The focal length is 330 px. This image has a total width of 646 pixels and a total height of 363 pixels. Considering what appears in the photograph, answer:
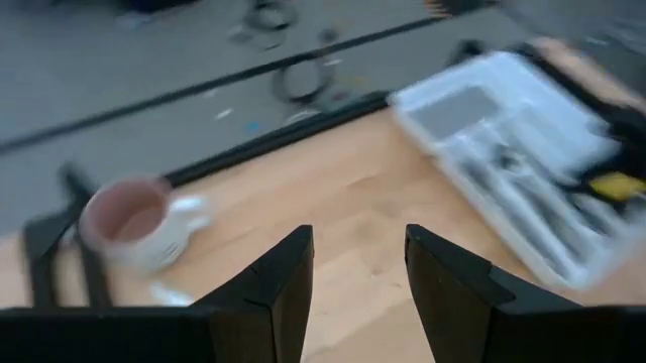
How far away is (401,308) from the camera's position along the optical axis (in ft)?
1.41

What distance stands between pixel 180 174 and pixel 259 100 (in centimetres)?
136.3

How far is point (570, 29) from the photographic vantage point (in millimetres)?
2270

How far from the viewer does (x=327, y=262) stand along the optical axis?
1.488 ft

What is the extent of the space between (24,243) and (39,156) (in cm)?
145.9

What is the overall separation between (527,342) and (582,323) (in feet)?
0.04

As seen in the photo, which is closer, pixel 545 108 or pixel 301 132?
pixel 301 132

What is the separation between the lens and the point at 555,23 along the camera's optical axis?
2.30 metres

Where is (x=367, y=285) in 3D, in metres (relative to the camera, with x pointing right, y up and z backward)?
(0.057, -0.137, -0.441)

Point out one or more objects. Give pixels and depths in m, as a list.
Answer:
- white mug (141,218): 0.449 m

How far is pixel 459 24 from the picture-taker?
2235mm

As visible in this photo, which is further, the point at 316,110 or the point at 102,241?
the point at 316,110

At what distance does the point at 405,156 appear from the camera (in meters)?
0.56

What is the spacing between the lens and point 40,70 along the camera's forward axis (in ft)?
5.89

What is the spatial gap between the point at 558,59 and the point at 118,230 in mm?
914

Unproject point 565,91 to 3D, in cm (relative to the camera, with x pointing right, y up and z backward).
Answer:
(49.3, 19.2, -66.4)

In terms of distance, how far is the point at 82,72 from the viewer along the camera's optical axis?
5.935ft

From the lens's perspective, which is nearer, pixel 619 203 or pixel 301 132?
pixel 619 203
